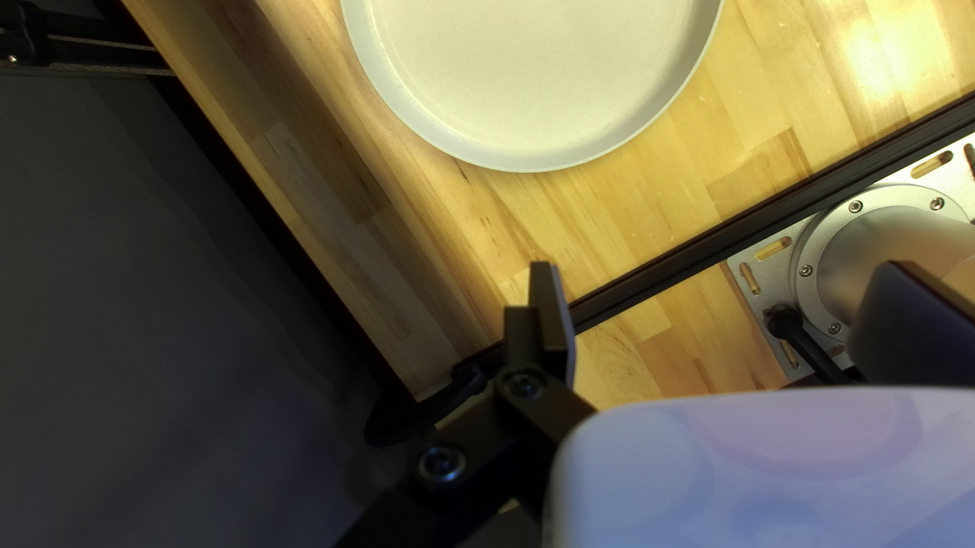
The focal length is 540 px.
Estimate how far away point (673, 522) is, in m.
0.064
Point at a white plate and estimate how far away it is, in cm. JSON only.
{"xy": [526, 82], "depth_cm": 38.2}
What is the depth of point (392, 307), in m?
0.452
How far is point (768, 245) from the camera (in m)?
0.411
